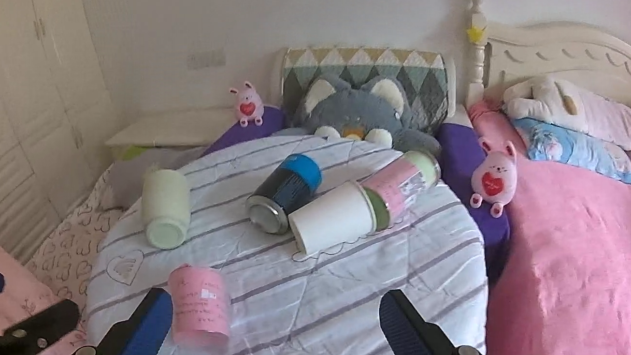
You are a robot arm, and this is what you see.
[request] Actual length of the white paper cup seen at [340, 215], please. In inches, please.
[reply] 3.7 inches
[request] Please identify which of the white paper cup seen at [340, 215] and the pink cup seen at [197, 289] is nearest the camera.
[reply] the pink cup
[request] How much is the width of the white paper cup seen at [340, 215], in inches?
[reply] 2.3 inches
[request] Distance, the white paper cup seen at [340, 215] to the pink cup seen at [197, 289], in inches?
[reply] 6.8 inches
